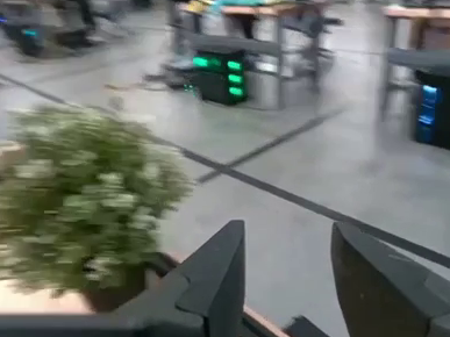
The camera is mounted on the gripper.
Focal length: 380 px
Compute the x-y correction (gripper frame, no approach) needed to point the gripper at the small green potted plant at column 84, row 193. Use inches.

5.2 inches to the left and 2.1 inches down

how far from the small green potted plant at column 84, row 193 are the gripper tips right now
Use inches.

8.6 inches

